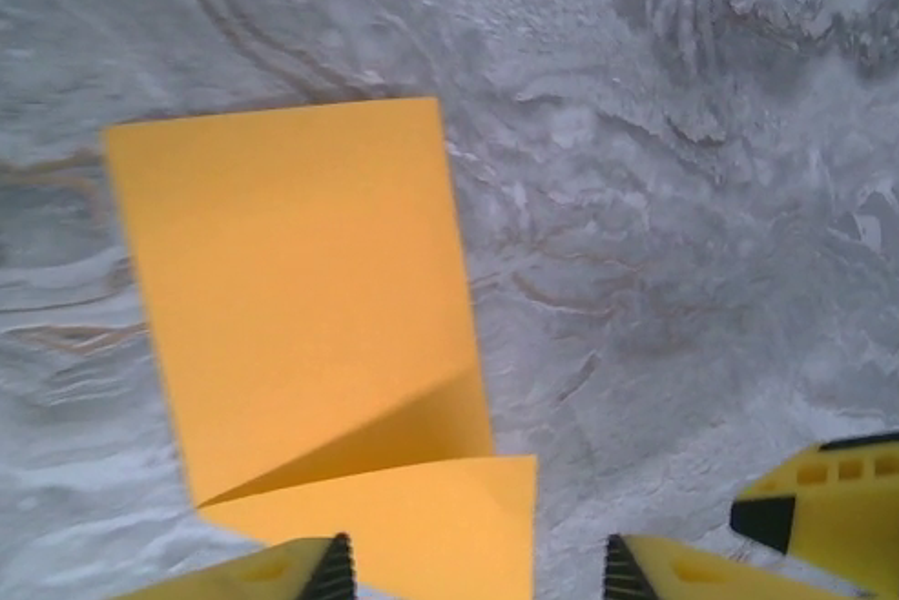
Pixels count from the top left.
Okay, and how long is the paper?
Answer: 147 mm
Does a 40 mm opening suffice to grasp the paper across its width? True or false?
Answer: false
